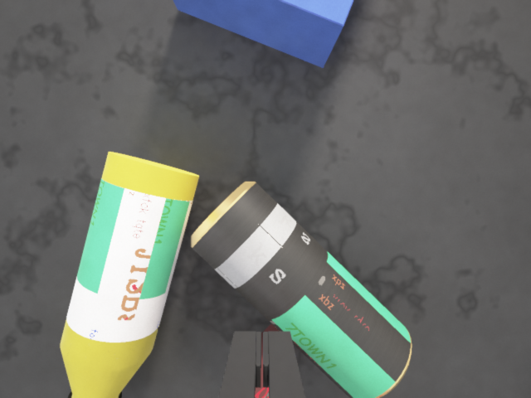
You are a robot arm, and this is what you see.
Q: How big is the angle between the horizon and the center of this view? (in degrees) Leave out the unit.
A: 87
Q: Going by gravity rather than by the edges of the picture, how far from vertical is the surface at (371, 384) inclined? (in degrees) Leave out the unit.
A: 76
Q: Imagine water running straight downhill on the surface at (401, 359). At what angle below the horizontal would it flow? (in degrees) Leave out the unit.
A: 31
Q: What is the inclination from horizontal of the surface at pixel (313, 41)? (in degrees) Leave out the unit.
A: 90
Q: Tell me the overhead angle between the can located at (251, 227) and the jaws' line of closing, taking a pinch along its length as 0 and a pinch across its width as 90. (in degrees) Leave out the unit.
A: 44
